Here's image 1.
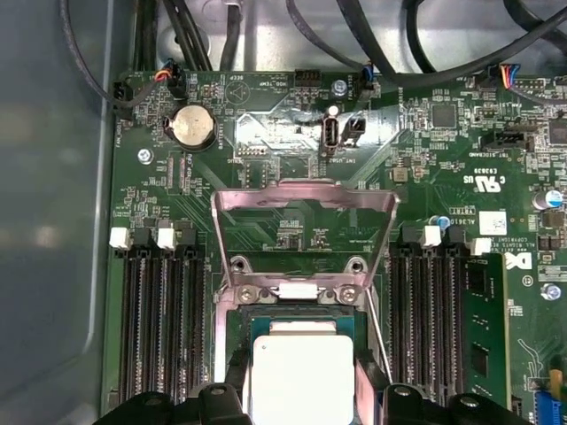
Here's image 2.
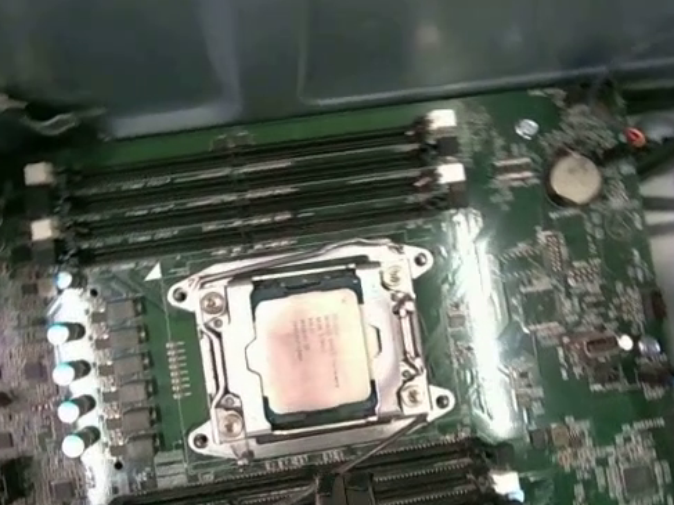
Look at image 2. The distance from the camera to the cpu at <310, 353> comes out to 0.204 m.
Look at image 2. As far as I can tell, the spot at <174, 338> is 0.207 m from the camera.
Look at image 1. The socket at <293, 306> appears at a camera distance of 0.160 m.
